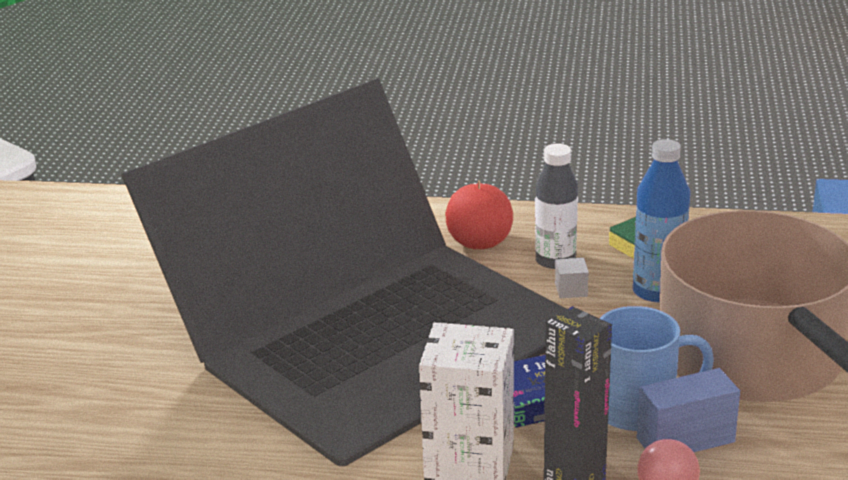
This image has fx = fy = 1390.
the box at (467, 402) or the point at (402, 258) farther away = The point at (402, 258).
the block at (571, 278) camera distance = 1.6 meters.
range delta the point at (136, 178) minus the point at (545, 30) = -2.7 meters.
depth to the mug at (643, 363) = 1.3 meters.
